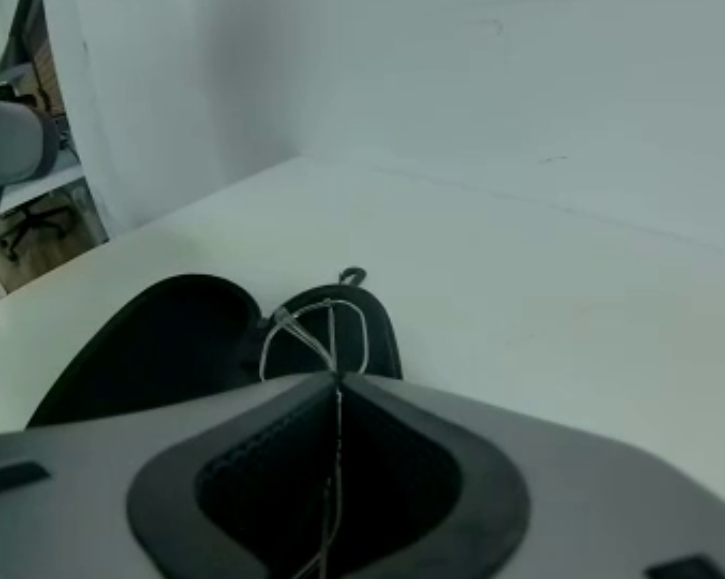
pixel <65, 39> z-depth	32.8 centimetres
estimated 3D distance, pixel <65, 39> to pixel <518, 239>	76.4 centimetres
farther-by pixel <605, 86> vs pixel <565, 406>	3.1 centimetres
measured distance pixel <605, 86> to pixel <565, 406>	25.0 centimetres
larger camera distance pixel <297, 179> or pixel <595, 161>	Pixel <297, 179>
